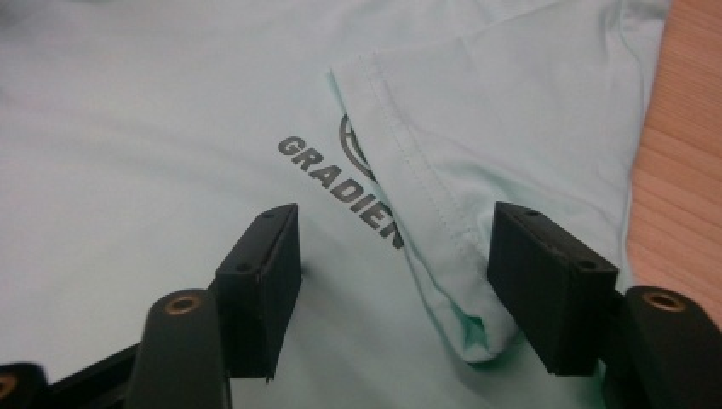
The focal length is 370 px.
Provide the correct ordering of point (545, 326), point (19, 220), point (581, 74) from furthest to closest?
point (581, 74)
point (19, 220)
point (545, 326)

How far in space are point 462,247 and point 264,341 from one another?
53mm

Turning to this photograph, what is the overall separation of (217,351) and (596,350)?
6.3cm

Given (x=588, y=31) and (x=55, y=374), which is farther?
(x=588, y=31)

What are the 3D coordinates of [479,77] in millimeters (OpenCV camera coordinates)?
(46, -49, 141)

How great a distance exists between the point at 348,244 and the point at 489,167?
4.7 cm

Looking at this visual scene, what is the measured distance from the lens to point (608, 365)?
0.204 ft

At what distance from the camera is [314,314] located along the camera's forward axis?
0.089m

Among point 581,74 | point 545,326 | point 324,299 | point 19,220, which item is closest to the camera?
point 545,326

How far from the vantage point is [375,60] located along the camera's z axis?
0.489ft

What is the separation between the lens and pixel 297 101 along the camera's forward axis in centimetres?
13.8

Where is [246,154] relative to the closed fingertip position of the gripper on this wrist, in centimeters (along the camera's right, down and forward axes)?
(-4.5, -2.3, 0.6)

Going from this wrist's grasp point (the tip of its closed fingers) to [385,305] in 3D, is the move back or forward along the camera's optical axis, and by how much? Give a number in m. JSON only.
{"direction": "back", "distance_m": 0.023}

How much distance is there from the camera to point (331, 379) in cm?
8.2

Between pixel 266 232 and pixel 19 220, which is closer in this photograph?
pixel 266 232

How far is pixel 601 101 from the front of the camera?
0.142 meters

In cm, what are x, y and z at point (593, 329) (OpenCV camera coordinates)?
(4.0, 2.2, 6.4)

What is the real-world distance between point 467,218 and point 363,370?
46 mm

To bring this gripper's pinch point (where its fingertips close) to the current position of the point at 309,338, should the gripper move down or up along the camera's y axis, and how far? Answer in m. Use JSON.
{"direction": "down", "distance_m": 0.025}

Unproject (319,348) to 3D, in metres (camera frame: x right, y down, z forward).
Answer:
(-0.009, 0.033, 0.085)

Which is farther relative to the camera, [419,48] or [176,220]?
[419,48]

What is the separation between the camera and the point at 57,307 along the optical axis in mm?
102

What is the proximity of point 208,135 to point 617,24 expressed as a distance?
0.585ft

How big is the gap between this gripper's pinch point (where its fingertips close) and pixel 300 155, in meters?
0.036

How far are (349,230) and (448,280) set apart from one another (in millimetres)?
29

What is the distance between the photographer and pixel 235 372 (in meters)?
0.066

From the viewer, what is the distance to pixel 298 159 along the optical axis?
11.7cm
